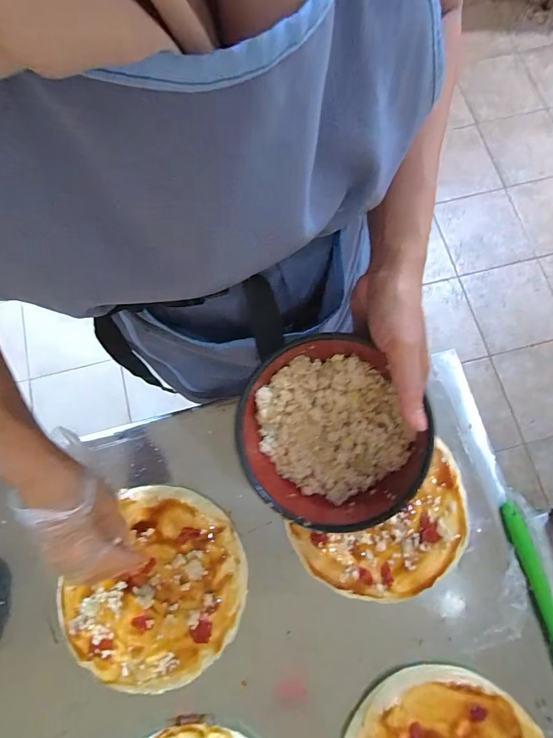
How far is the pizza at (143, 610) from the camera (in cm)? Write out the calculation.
Edge pixels: (151, 486), (151, 694)
True span: about 22.4 cm
Span in pixels = 694 - 486 = 208 px
Focal length: about 380 px
Depth = focal length * true span / span in pixels = 380 * 22.4 / 208 = 40.9 cm
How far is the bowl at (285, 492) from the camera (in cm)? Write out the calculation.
Edge pixels: (235, 433), (433, 433)
True span: about 15.8 cm
Span in pixels = 433 - 235 = 198 px
Depth = focal length * true span / span in pixels = 380 * 15.8 / 198 = 30.3 cm
